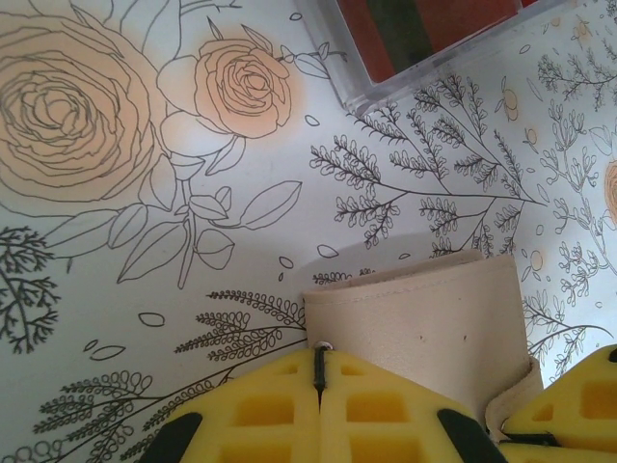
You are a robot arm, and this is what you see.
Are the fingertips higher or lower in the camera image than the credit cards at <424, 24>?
lower

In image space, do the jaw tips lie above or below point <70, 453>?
above

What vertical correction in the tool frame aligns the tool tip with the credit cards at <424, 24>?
7.8 cm up

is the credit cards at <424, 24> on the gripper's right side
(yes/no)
yes

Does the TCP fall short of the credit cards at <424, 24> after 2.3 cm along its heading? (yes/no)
yes

